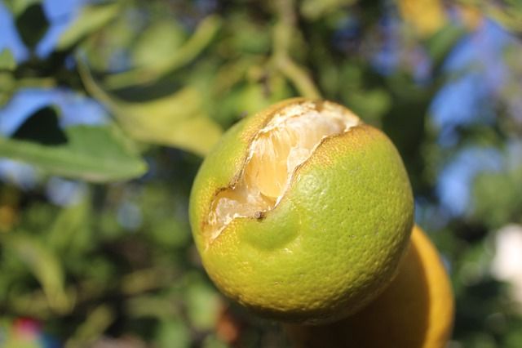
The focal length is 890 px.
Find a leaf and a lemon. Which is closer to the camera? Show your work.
Leaf: pixel (161, 117), depth ≈ 37.0 cm
Lemon: pixel (302, 212), depth ≈ 25.2 cm
Compare the depths: 25.2 < 37.0
Closer to the camera: lemon
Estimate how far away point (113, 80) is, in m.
0.375
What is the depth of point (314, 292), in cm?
25.3
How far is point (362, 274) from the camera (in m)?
0.256
